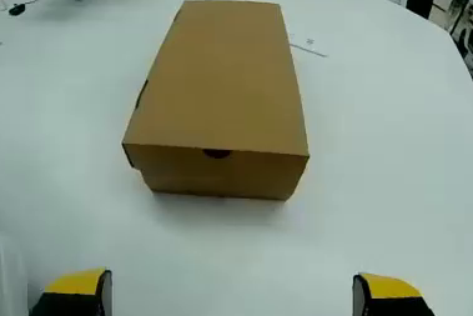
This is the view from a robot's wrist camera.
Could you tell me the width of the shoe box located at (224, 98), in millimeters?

approx. 153 mm

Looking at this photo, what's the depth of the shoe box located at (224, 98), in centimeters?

approx. 23.7 cm

